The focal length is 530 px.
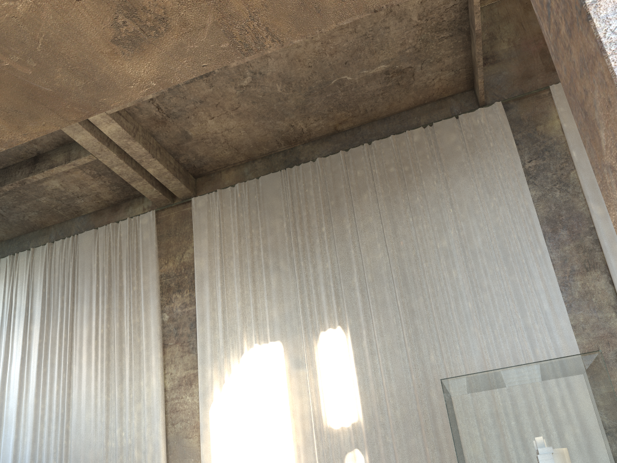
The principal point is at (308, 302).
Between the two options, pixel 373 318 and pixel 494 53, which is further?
pixel 494 53

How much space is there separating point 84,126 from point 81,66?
27.8 ft

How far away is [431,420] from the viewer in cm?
1003

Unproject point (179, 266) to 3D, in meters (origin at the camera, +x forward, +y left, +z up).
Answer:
(13.25, 3.23, 0.91)

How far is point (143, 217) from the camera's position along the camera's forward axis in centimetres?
1391

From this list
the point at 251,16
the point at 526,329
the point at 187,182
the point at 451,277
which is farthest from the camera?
the point at 187,182

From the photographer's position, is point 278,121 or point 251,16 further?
point 278,121

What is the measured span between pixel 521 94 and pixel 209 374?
9.23 m

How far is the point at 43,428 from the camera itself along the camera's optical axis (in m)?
12.9

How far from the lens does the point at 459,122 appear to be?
11.8 metres

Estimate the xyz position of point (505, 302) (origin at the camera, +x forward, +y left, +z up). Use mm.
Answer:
(10183, -3795, 4)

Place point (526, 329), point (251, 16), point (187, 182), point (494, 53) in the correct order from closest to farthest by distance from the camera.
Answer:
point (251, 16) → point (526, 329) → point (494, 53) → point (187, 182)

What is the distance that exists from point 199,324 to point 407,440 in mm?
5420

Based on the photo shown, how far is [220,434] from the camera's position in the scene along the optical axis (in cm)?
1139

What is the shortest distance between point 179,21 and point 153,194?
1075 centimetres

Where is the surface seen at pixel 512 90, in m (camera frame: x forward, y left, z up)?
(11.68, -4.50, 4.68)

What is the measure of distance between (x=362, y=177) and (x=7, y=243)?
423 inches

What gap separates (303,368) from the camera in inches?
441

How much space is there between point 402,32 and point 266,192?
4.62 metres

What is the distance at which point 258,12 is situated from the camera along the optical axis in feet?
10.6

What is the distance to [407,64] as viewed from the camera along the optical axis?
36.4ft

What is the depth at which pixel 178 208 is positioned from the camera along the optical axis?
13832 mm

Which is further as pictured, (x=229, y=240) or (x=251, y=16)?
(x=229, y=240)
